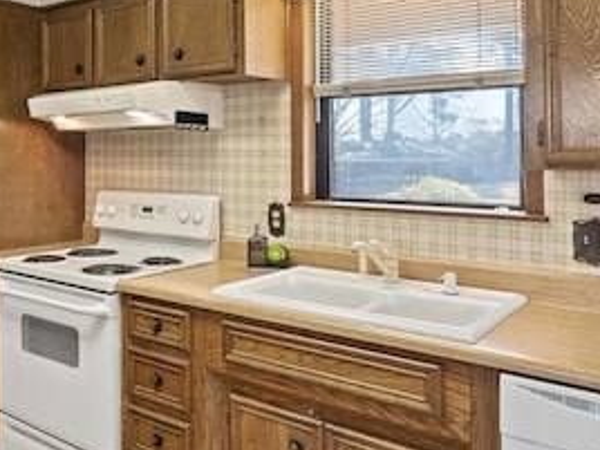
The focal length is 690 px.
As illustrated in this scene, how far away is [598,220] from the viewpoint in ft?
7.20

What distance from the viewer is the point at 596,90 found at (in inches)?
73.8

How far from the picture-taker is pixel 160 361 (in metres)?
2.42

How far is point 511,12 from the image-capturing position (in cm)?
238

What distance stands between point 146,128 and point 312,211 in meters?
1.01

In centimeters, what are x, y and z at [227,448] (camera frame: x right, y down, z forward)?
(-25, 72, 232)

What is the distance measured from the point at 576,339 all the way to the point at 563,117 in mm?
577

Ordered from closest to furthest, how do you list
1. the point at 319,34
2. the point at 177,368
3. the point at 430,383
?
the point at 430,383
the point at 177,368
the point at 319,34

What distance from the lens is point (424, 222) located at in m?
2.52

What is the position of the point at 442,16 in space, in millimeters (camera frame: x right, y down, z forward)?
(509, -764, 2521)

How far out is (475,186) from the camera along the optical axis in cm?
252

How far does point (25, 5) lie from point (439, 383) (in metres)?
2.65

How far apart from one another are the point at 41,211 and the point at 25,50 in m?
0.82

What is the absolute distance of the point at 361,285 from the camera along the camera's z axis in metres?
2.50

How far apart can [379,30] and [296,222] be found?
0.83 m

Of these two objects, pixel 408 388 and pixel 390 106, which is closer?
pixel 408 388

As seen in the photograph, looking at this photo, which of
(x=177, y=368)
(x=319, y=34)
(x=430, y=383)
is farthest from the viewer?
(x=319, y=34)

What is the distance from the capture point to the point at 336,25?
2.77 metres

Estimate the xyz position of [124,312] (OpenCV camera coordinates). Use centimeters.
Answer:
(-65, 32, 250)

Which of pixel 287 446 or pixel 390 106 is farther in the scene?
pixel 390 106

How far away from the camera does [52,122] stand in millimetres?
3318

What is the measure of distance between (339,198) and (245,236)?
443mm

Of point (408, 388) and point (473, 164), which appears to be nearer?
point (408, 388)
